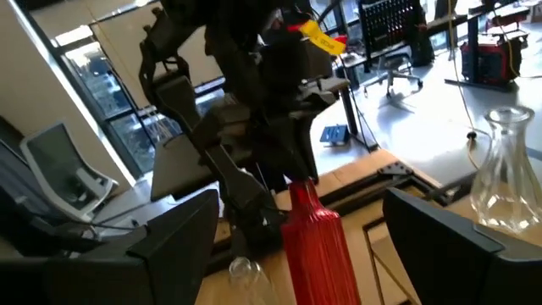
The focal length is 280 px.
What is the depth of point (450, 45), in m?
3.284
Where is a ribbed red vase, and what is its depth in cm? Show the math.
Pixel: (313, 233)
Edge pixels: (286, 252), (344, 239)
Span in the image = sqrt((344 - 286)**2 + (252 - 239)**2) = 59 px
Physical span ~ 5.7 cm
Depth = focal length * physical span / span in the image = 280 * 5.7 / 59 = 27.1 cm
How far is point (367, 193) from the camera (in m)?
0.623
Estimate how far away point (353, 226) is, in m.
0.572
